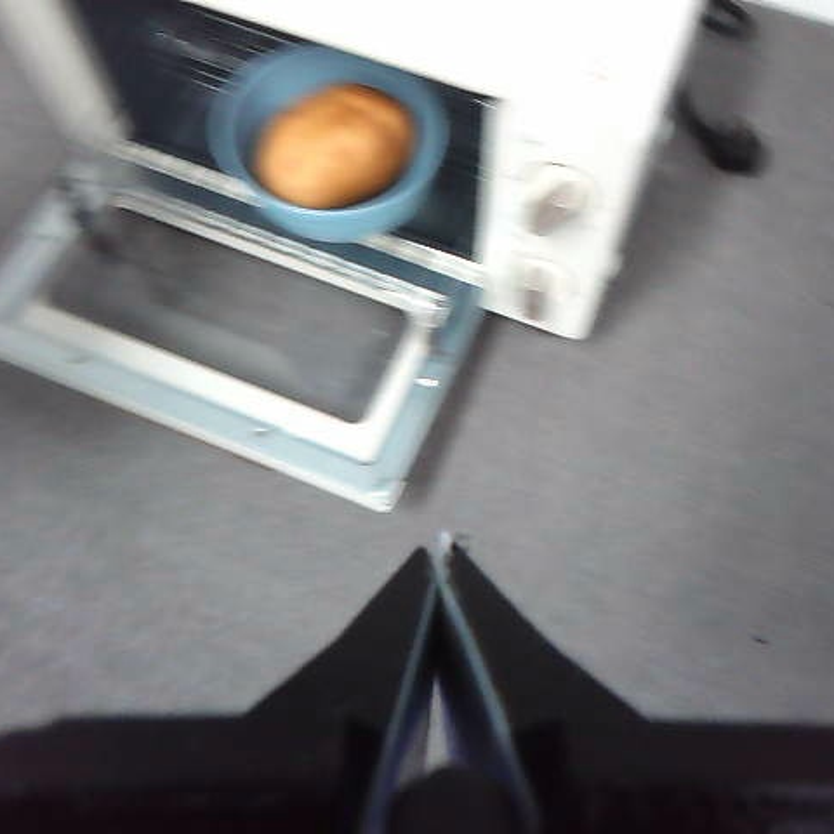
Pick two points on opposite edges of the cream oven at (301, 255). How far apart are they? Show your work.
Actual size: about 39.1 cm
Opposite edges: (2, 255), (617, 255)
Size in pixels = 617 - 2 = 615 px
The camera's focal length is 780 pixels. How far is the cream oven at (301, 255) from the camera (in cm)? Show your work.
Depth = focal length * actual size / size in pixels = 780 * 39.1 / 615 = 49.6 cm
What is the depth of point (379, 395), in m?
0.471
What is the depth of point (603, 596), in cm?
46.3
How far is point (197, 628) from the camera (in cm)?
45.0
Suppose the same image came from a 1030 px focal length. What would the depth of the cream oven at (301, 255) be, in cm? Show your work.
Depth = focal length * actual size / size in pixels = 1030 * 39.1 / 615 = 65.5 cm
